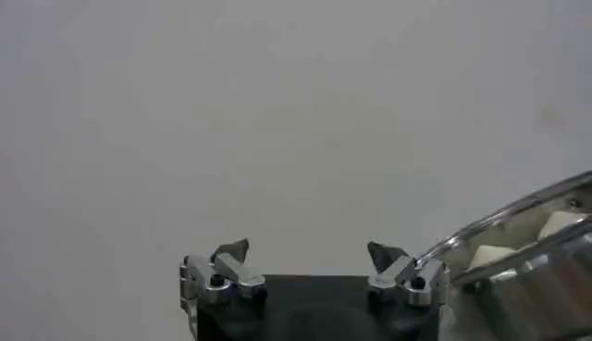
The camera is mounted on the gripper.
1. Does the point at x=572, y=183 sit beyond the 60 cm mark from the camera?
no
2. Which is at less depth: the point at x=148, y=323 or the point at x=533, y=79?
point at x=148, y=323
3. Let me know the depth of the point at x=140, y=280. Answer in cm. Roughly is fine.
59
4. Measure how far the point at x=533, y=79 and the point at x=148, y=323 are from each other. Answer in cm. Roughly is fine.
105
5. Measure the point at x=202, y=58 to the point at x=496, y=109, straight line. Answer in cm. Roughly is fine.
72
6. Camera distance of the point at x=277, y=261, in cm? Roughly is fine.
61
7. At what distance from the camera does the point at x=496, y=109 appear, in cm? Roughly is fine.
74
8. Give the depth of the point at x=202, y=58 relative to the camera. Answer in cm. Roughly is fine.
70
